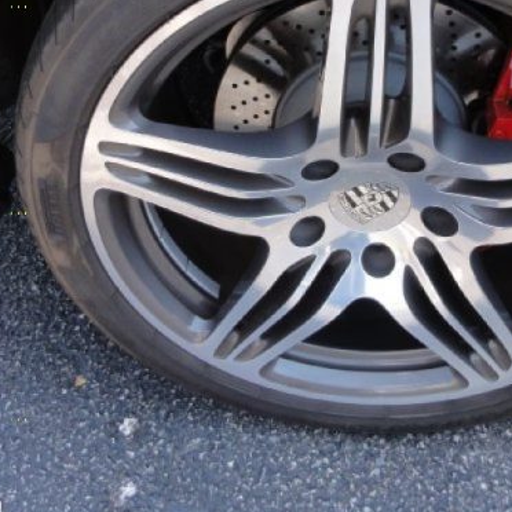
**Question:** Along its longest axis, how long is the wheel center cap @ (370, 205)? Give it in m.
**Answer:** 0.08 m

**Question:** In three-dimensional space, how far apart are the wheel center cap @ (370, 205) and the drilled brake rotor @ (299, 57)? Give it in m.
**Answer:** 0.17 m

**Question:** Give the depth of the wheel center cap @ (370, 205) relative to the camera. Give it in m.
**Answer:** 1.43 m

